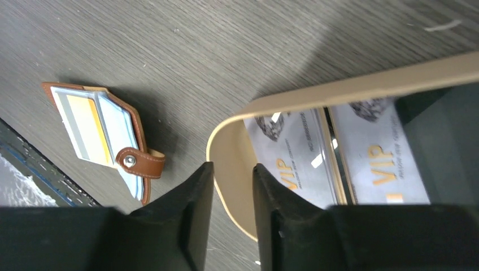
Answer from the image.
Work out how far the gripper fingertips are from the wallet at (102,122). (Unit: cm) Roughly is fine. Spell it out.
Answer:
Eighteen centimetres
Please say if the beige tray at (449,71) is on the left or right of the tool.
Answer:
Right
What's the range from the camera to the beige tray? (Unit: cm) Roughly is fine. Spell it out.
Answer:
Nine centimetres
